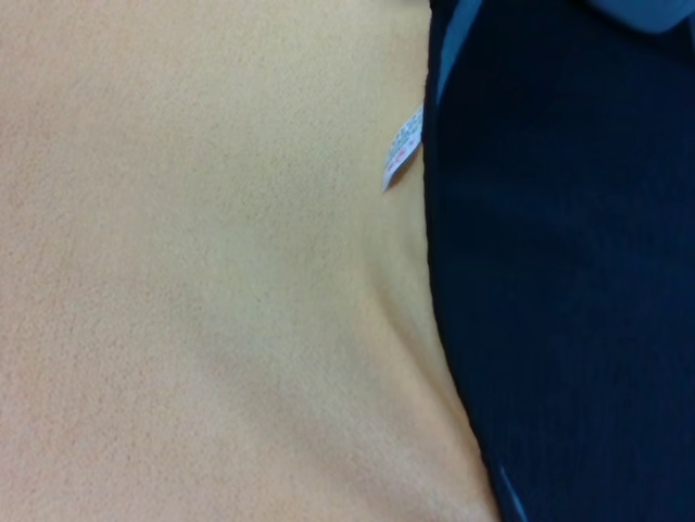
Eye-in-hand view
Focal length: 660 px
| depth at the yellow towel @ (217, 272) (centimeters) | 24 |
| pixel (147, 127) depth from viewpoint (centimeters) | 25 |
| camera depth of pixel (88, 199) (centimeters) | 23 |
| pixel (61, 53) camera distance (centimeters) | 24 |
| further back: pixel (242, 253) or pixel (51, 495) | pixel (242, 253) |
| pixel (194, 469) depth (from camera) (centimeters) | 21 |
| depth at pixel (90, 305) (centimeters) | 22 |
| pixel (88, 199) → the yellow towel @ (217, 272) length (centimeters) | 5 |
